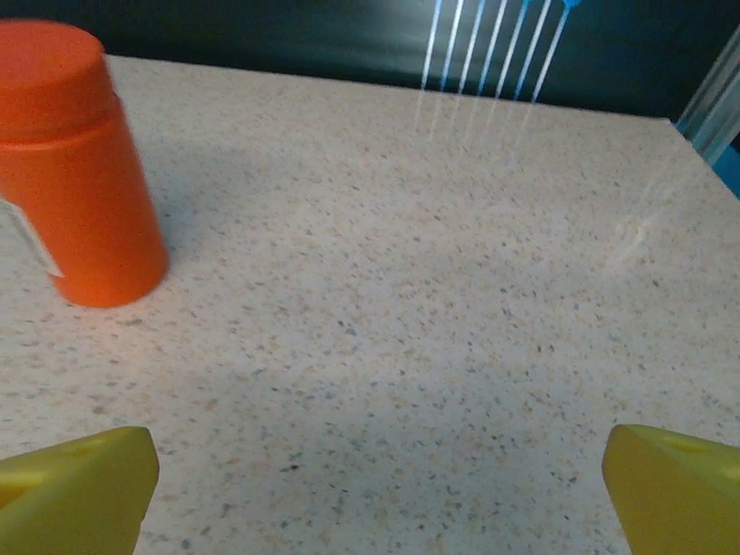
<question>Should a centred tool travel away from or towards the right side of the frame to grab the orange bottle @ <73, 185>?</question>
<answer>away from</answer>
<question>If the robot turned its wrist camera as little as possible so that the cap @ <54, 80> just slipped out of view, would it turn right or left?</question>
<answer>right</answer>
